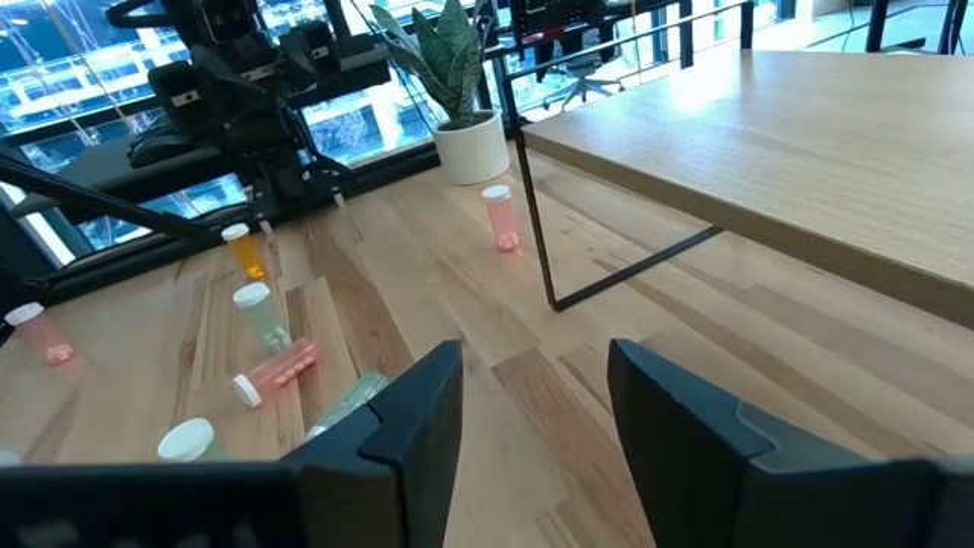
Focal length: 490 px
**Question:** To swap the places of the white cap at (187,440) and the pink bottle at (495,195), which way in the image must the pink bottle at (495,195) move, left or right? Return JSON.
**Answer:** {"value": "left"}

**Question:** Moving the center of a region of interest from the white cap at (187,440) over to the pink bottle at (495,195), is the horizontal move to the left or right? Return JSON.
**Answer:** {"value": "right"}

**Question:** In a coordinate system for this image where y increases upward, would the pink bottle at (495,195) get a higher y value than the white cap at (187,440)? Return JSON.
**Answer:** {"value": "yes"}

